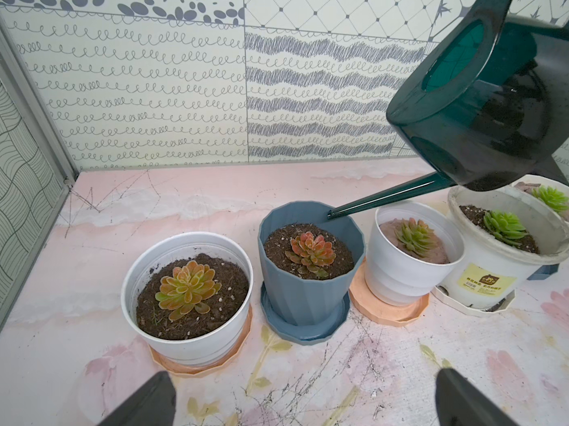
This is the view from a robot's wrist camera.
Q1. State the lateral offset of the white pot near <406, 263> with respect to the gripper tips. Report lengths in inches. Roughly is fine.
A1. right by 5

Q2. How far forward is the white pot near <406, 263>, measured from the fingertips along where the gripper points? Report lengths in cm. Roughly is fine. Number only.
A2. 23

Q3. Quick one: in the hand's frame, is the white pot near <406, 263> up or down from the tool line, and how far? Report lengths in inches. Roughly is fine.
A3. down by 4

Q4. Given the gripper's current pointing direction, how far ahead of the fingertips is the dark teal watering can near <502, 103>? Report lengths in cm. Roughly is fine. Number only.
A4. 21

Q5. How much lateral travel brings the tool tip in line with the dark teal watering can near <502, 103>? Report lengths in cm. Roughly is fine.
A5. right by 18

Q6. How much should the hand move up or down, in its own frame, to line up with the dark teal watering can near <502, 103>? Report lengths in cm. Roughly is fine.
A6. up by 7

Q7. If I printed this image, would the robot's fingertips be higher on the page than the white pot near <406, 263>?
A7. no

